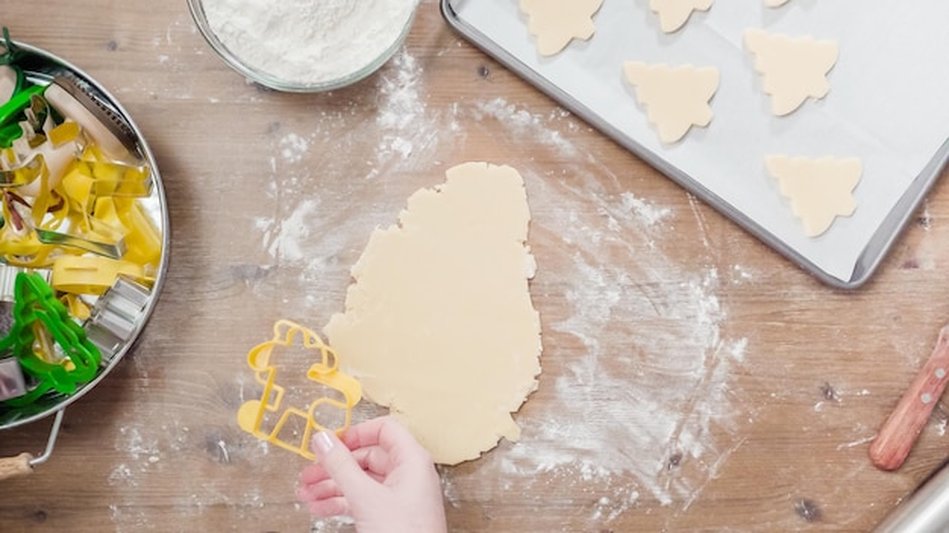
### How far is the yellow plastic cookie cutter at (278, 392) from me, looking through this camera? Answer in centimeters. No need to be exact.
~102 centimetres

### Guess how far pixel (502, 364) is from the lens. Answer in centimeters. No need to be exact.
~102 centimetres

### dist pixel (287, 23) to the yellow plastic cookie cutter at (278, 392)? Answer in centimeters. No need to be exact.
~28 centimetres

